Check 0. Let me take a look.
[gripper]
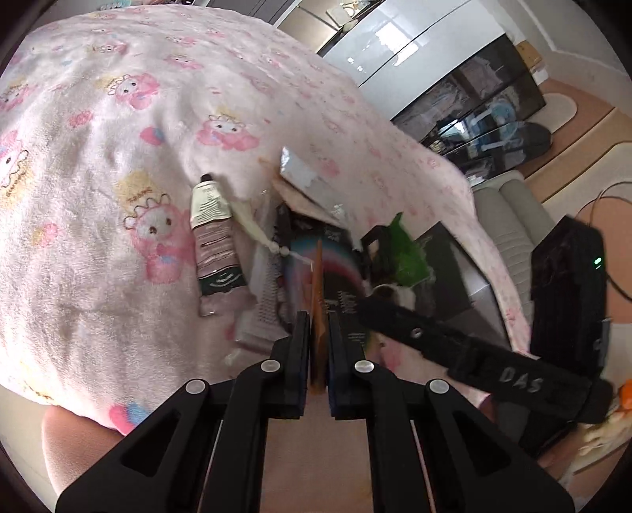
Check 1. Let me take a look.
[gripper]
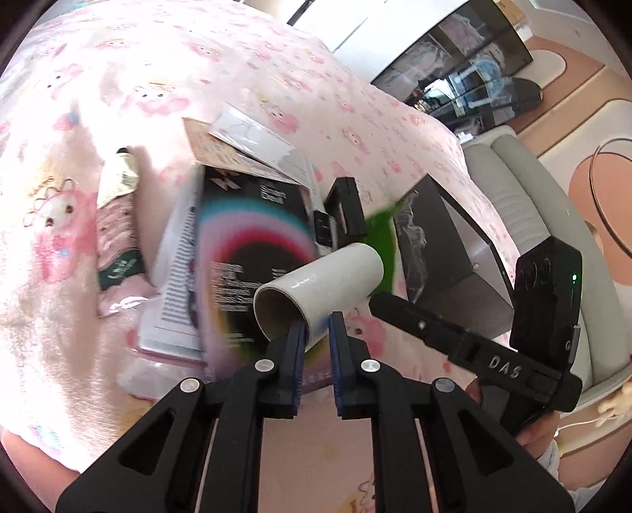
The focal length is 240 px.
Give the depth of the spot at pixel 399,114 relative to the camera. around 100.0 centimeters
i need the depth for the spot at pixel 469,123 around 168.0 centimeters
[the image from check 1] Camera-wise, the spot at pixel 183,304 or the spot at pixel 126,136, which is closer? the spot at pixel 183,304
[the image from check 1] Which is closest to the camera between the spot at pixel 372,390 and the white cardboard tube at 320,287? the spot at pixel 372,390
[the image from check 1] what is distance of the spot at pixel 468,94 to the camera around 144.2 centimeters
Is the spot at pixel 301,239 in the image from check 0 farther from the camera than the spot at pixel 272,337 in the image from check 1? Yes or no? yes
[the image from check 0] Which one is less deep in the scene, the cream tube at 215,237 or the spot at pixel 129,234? the spot at pixel 129,234
